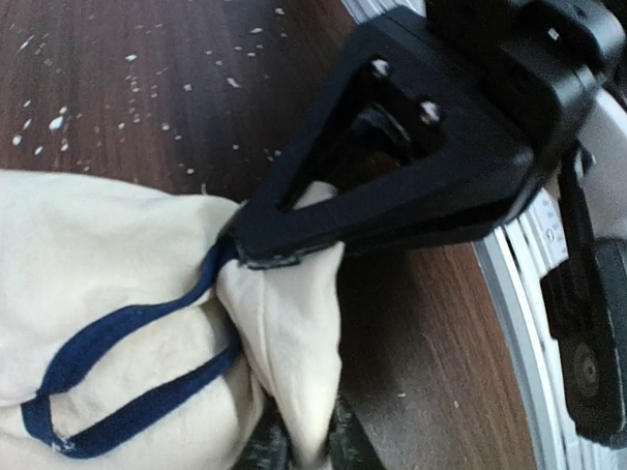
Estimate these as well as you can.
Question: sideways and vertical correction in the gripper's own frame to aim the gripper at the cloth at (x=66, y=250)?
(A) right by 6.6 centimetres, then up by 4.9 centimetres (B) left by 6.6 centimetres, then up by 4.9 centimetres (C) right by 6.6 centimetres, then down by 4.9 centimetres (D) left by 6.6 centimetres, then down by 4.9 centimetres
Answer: (B) left by 6.6 centimetres, then up by 4.9 centimetres

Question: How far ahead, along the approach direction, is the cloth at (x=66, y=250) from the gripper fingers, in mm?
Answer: 7 millimetres.

